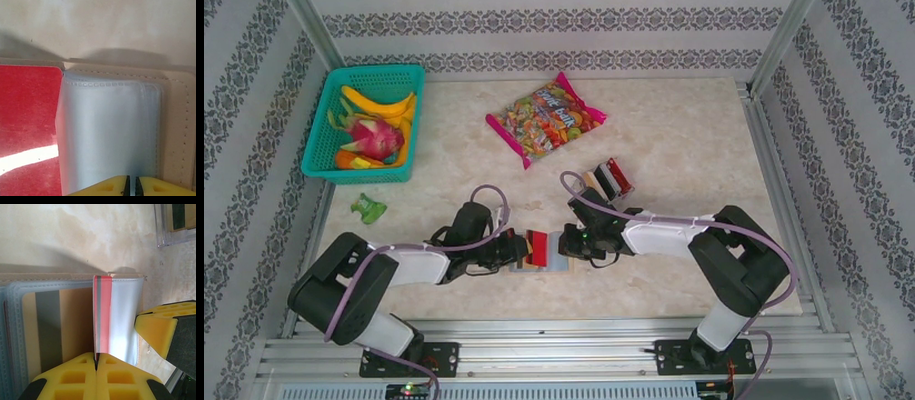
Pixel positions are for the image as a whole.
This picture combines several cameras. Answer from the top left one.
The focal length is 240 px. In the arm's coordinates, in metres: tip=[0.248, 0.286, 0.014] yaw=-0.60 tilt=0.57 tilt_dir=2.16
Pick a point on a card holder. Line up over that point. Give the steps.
Card holder: at (184, 125)
Going straight down, the gripper lands at: (135, 187)
Gap right in the image ≈ 0.017 m
Gap up in the image ≈ 0.027 m
Image right, in the arm's axes = (cos(yaw), sin(yaw)) = (cos(-0.60), sin(-0.60)) = (0.825, -0.565)
Image up, in the arm's axes = (-sin(yaw), cos(yaw)) = (0.565, 0.825)
Move = gap right × image right + gap up × image up = 0.017 × (0.825, -0.565) + 0.027 × (0.565, 0.825) = (0.029, 0.013) m
New position = tip + move = (0.248, 0.286) + (0.029, 0.013) = (0.277, 0.299) m
Length of the move = √(0.029² + 0.013²) = 0.032 m
Lined up already (within 0.02 m)? 0.032 ≥ 0.02, so no
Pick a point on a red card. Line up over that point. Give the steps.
Red card: at (12, 125)
Going straight down, the gripper lands at: (135, 187)
Gap right in the image ≈ -0.060 m
Gap up in the image ≈ 0.018 m
Image right, in the arm's axes = (cos(yaw), sin(yaw)) = (cos(-0.60), sin(-0.60)) = (0.825, -0.565)
Image up, in the arm's axes = (-sin(yaw), cos(yaw)) = (0.565, 0.825)
Move = gap right × image right + gap up × image up = -0.060 × (0.825, -0.565) + 0.018 × (0.565, 0.825) = (-0.039, 0.049) m
New position = tip + move = (0.248, 0.286) + (-0.039, 0.049) = (0.209, 0.335) m
Length of the move = √((-0.039)² + 0.049²) = 0.063 m
Lined up already (within 0.02 m)? 0.063 ≥ 0.02, so no
